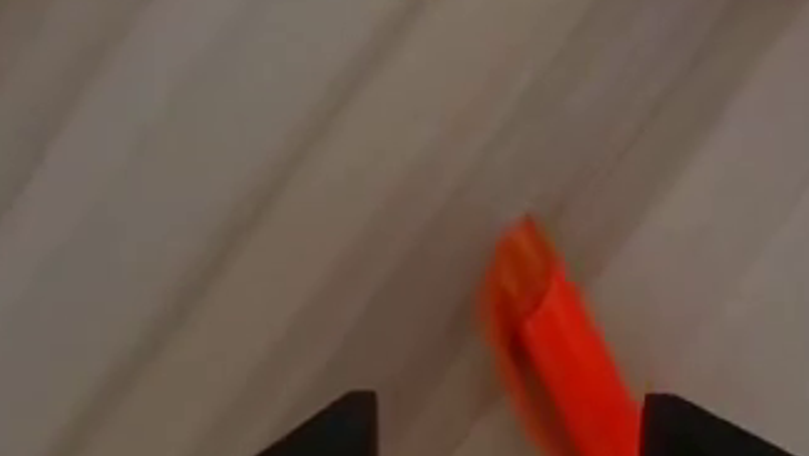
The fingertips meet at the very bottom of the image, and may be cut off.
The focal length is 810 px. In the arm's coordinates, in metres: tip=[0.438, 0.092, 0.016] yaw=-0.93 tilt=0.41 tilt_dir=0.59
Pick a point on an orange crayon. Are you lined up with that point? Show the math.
Orange crayon: pixel (576, 404)
Where the gripper would land: (511, 425)
Offset right in the image ≈ 0.009 m
Offset up in the image ≈ 0.004 m
Image right, in the arm's axes = (cos(yaw), sin(yaw)) = (cos(-0.93), sin(-0.93)) = (0.598, -0.802)
Image up, in the arm's axes = (-sin(yaw), cos(yaw)) = (0.802, 0.598)
Move = offset right * image right + offset up * image up = 0.009 * (0.598, -0.802) + 0.004 * (0.802, 0.598) = (0.009, -0.005) m
Goal = tip + move = (0.438, 0.092) + (0.009, -0.005) = (0.447, 0.087) m
Distance to move = sqrt(0.009^2 + (-0.005)^2) = 0.010 m
Lined up (within 0.02 m)? 0.010 < 0.02, so yes
